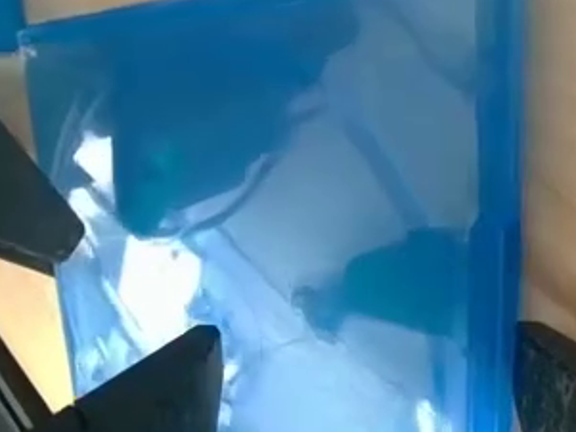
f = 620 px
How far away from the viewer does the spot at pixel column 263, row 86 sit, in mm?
142 mm
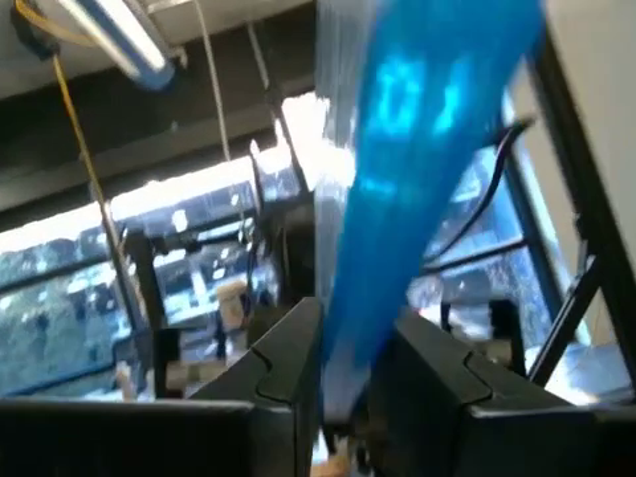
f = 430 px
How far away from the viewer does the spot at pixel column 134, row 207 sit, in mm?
3468 mm
